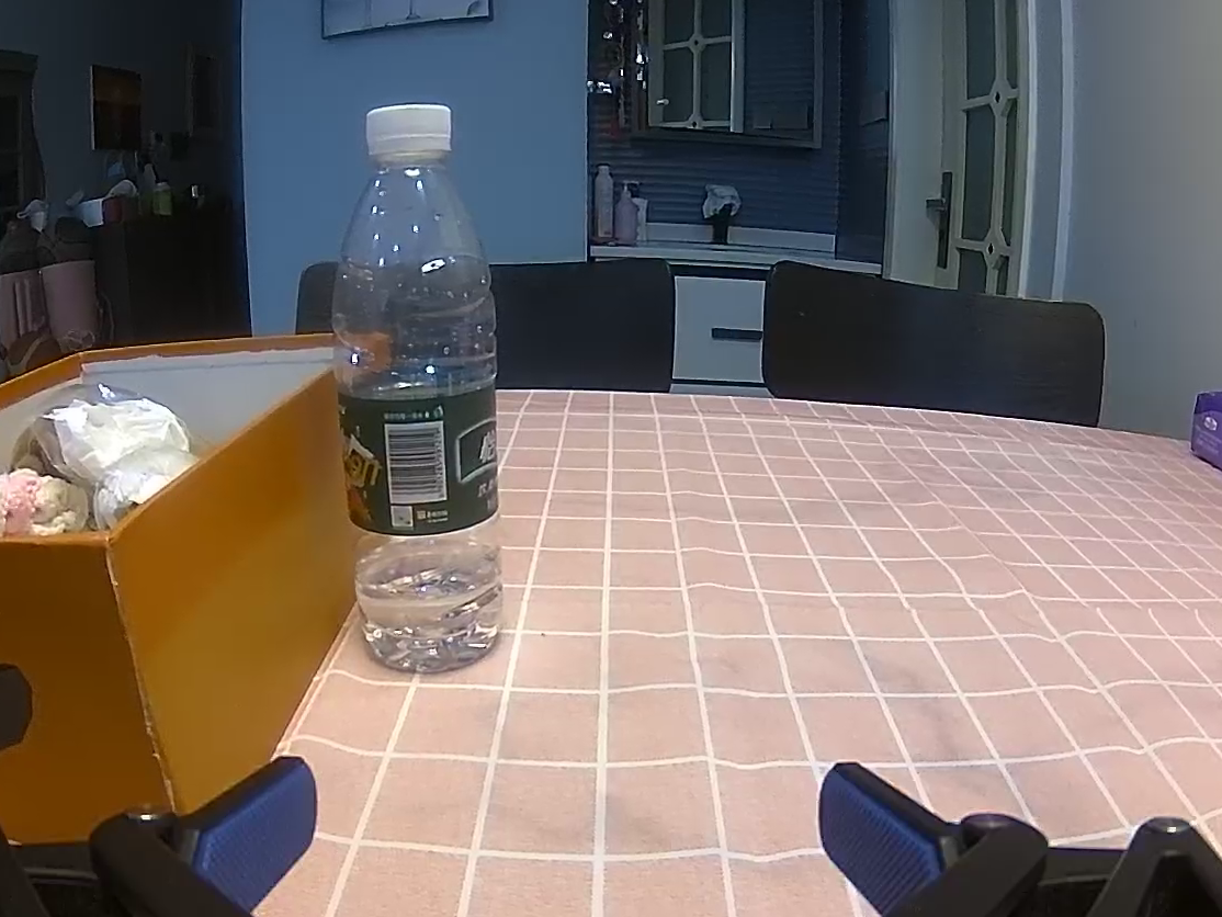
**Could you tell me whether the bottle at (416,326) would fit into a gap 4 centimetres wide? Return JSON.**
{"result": false}

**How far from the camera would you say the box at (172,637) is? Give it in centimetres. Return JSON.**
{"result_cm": 21.3}

